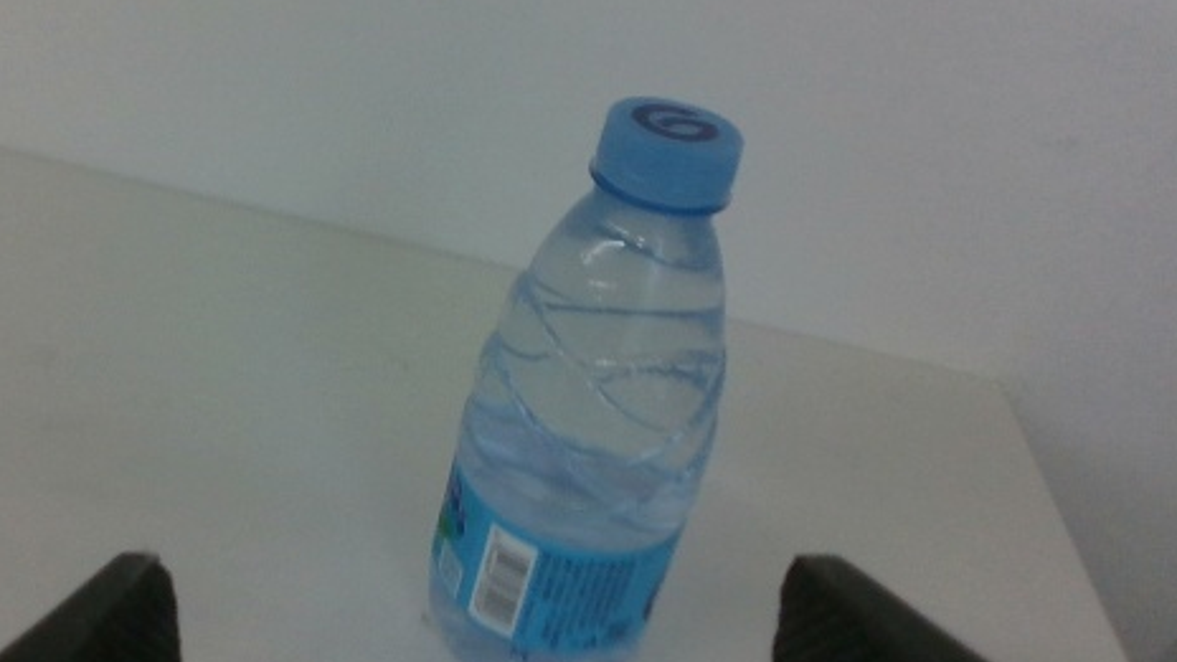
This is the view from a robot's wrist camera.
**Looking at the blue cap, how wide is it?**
2.9 cm.

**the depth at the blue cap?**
23.9 cm.

